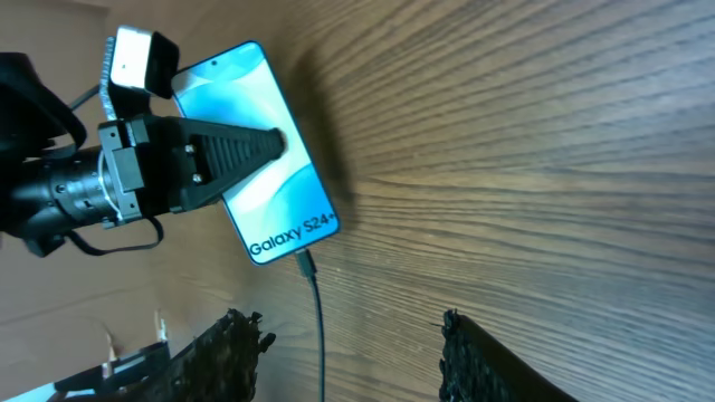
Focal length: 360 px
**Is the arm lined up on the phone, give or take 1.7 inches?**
No

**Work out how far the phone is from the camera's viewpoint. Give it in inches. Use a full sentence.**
The phone appears at a camera distance of 10.8 inches.

